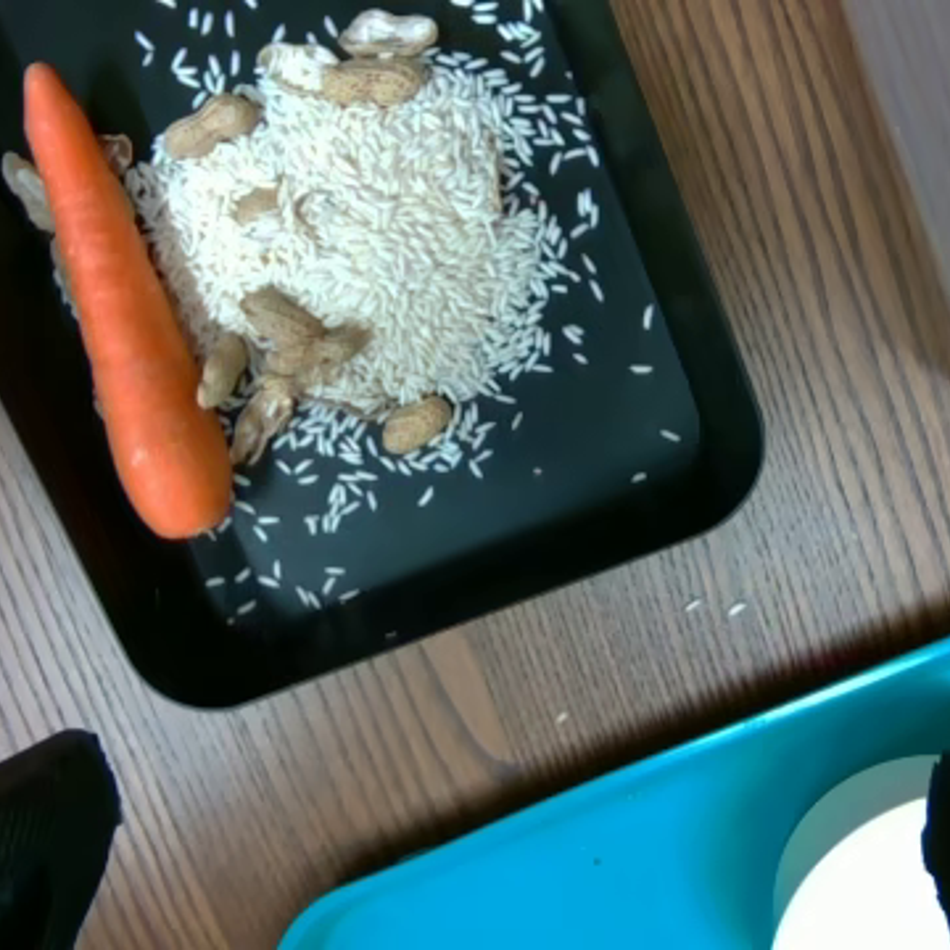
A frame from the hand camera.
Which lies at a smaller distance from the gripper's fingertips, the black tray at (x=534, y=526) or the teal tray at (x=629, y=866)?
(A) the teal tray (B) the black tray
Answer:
B
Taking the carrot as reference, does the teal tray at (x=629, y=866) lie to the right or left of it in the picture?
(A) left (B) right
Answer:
B
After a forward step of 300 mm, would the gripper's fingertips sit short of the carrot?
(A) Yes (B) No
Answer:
B
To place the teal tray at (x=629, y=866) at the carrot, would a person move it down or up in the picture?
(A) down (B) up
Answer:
B
